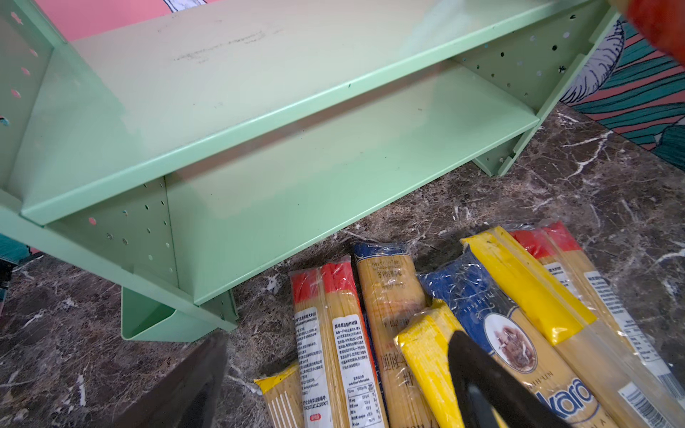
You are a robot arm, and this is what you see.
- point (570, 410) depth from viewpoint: 22 centimetres
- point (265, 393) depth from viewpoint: 28 centimetres
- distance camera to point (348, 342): 26 centimetres
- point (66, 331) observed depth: 35 centimetres
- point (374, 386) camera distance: 25 centimetres
